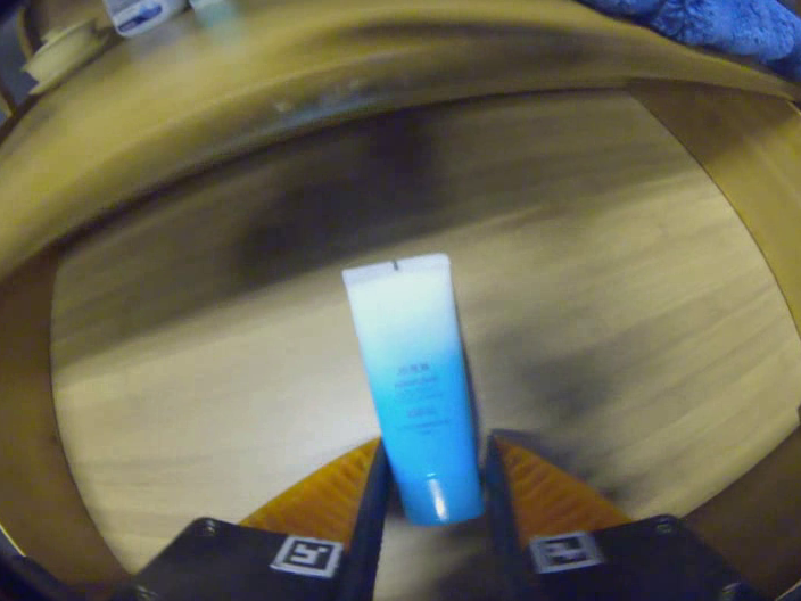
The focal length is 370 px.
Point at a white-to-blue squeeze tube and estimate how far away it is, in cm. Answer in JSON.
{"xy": [414, 371], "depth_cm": 12.5}
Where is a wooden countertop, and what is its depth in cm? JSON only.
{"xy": [340, 52], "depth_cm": 5.9}
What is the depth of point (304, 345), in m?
0.163
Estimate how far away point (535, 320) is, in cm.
16.6
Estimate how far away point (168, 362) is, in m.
0.158
